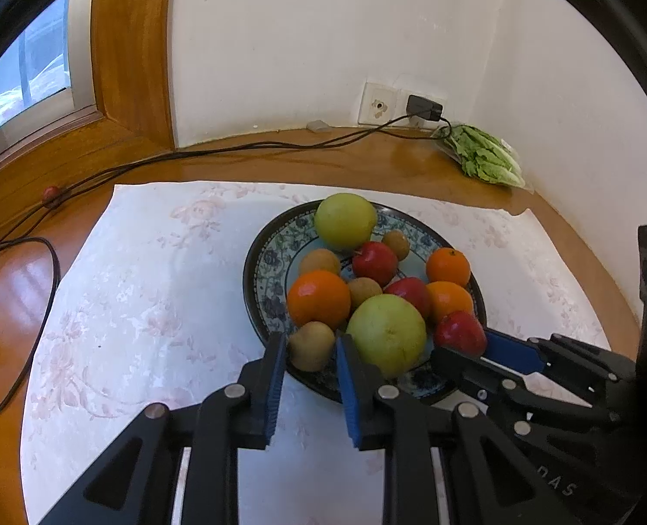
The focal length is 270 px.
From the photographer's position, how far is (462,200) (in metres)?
0.343

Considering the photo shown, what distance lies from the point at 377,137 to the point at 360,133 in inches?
1.25

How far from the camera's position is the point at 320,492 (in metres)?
0.095

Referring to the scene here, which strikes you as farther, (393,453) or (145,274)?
(145,274)

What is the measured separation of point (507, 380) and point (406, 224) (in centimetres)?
16.6

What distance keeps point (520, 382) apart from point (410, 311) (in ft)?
0.220

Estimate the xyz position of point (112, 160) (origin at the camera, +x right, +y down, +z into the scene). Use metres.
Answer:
(-0.278, -0.141, 0.252)

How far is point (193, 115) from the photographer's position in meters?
0.299

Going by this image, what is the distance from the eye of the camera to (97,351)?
0.115 m

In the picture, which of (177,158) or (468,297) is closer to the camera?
(468,297)

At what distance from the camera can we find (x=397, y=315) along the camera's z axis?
12.1 cm

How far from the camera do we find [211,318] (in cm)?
15.2

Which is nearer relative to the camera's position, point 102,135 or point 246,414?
point 246,414

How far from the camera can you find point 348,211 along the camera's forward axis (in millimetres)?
179

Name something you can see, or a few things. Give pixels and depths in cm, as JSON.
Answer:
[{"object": "large green apple", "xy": [386, 335], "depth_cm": 11.6}, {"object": "patterned plate", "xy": [258, 276], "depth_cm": 16.4}, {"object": "small brown kiwi", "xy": [312, 345], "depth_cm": 11.6}, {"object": "orange", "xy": [318, 300], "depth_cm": 13.3}]

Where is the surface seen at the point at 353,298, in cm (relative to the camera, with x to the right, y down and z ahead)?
(1.7, 2.0, 14.9)

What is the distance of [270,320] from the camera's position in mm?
146

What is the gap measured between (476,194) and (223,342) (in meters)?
0.414
